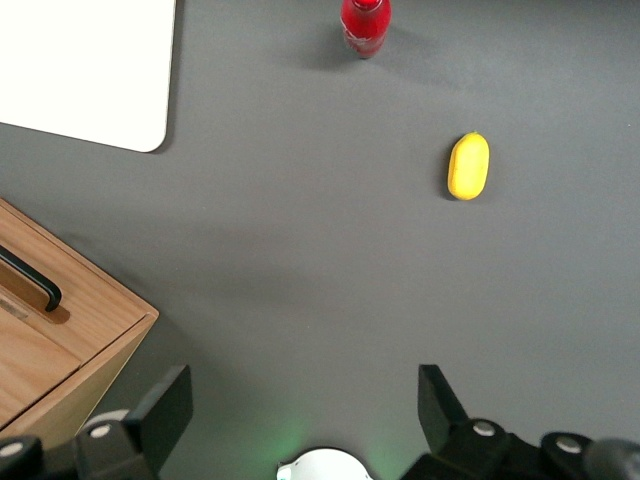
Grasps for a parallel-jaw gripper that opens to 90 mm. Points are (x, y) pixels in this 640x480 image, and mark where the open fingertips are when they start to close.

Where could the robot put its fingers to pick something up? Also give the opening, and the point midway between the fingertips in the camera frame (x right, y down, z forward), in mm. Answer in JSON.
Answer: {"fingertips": [[440, 164], [489, 167]], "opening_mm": 65, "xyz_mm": [189, -101, 516]}

